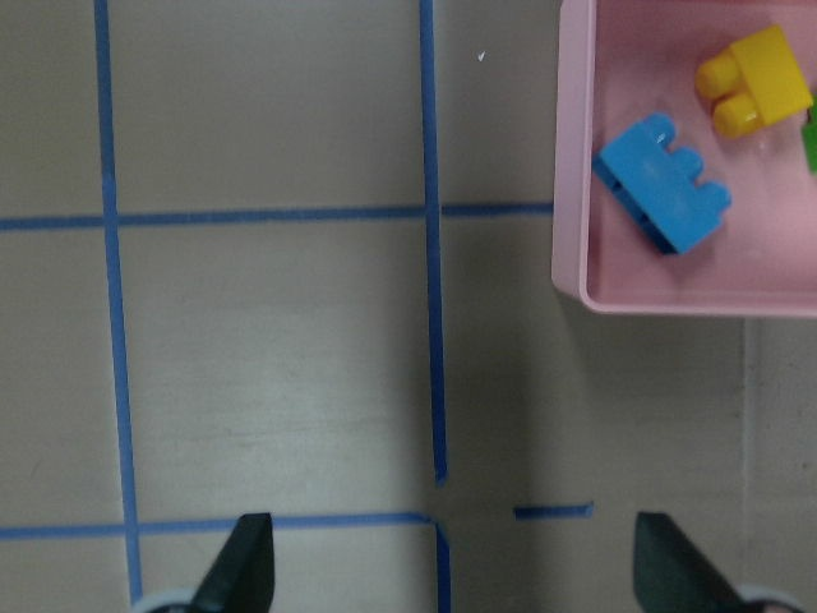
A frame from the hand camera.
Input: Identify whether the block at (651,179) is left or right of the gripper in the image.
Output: Right.
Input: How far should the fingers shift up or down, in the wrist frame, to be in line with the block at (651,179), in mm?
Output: 118 mm up.
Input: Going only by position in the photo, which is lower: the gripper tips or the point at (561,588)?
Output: The point at (561,588).
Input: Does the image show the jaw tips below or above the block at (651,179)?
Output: Below.
